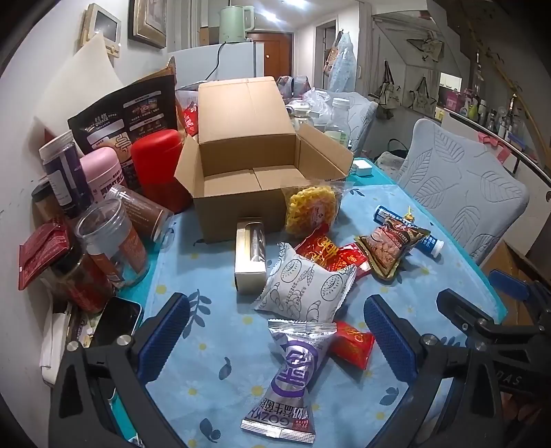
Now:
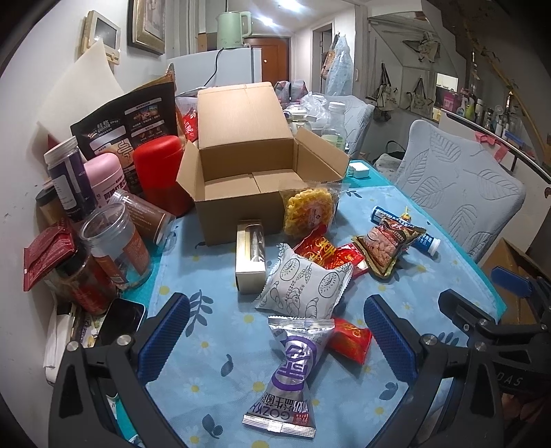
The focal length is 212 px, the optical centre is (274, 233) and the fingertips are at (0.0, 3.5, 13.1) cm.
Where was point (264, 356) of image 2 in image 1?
[263, 359]
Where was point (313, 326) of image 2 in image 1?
[314, 330]
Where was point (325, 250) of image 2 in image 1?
[327, 250]
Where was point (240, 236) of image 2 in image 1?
[240, 234]
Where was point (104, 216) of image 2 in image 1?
[100, 212]
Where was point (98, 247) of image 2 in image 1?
[94, 244]
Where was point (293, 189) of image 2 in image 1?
[296, 187]
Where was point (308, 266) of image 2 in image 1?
[310, 268]
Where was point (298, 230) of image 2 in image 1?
[299, 228]
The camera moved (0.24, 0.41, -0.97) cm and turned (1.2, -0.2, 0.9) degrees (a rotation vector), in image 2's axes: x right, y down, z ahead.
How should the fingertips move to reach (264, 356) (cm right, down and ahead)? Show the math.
In image 1: (263, 359)
Lens distortion: too large to triangulate
Depth ≈ 20.3 cm
Right of the camera ≈ -1.2 cm
Down from the camera ≈ 13.4 cm
Offset = (right, down, depth) - fingertips = (-1.2, 13.4, 20.3) - (0.0, 3.5, 13.1) = (-1.2, 9.9, 7.2) cm
Between the fingers? no
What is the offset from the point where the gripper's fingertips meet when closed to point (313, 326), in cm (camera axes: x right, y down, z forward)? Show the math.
In image 1: (314, 330)
Lens distortion: small
Corrected for the turn = (314, 330) rotated by (-1.2, 0.2, -0.9) degrees = (317, 335)
Disparity in y = 335 - 326 = 9 px, too small to triangulate
Depth ≈ 19.0 cm
Right of the camera ≈ 3.8 cm
Down from the camera ≈ 9.1 cm
Offset = (right, down, depth) - fingertips = (3.8, 9.1, 19.0) - (0.0, 3.5, 13.1) = (3.8, 5.6, 5.9) cm
Between the fingers? no
